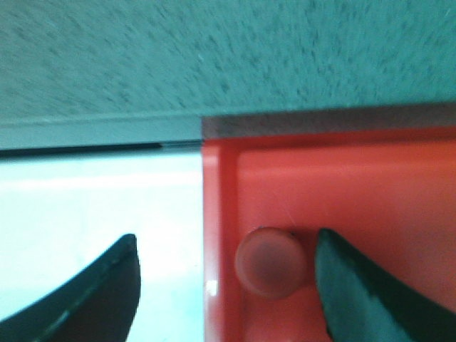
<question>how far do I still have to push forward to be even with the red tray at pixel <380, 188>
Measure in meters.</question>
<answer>Approx. 0.148 m.</answer>
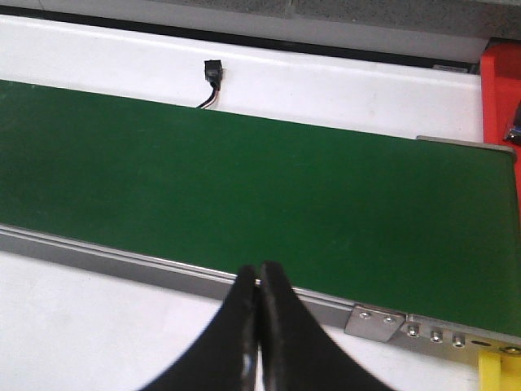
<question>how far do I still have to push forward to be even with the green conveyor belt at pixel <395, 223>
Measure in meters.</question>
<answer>Approx. 0.171 m.</answer>
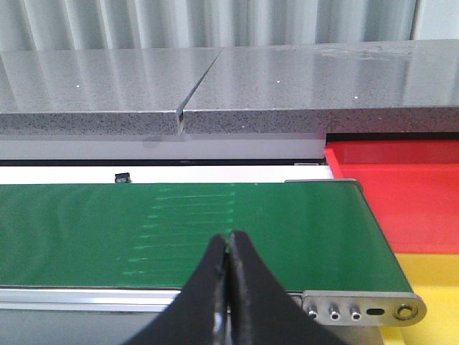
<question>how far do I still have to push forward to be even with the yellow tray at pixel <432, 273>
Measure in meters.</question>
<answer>Approx. 0.173 m.</answer>
